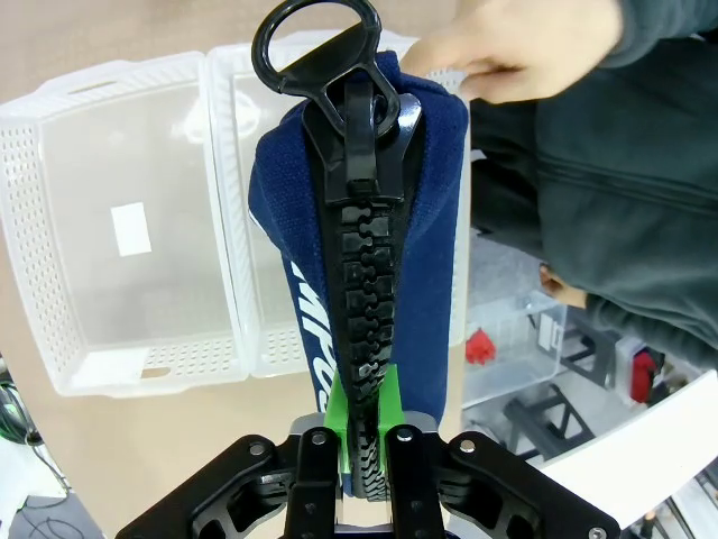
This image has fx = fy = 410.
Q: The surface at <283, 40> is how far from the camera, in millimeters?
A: 275 mm or so.
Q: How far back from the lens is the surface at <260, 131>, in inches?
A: Maybe 14.2 in.
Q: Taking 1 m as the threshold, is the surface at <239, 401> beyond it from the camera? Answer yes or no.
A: no
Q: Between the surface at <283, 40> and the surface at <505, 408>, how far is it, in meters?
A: Estimated: 1.778 m.
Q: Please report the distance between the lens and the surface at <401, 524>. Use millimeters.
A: About 73 mm.
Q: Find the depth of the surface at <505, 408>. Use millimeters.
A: Roughly 1704 mm from the viewpoint.
